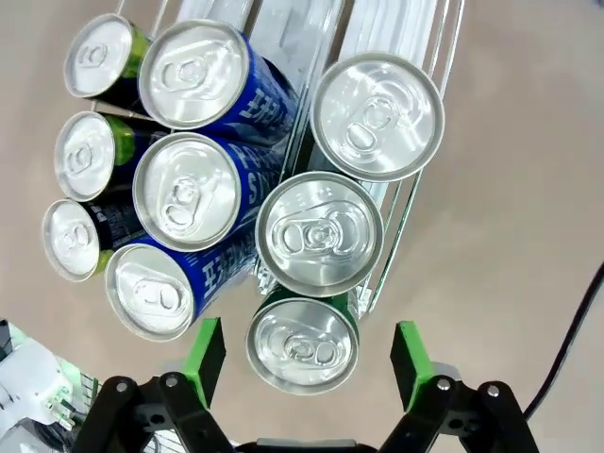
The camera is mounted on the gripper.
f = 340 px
The rearmost green can at column 302, row 343 measures 52 mm across.
The rearmost green can at column 302, row 343 lies at roughly 150 mm from the camera.
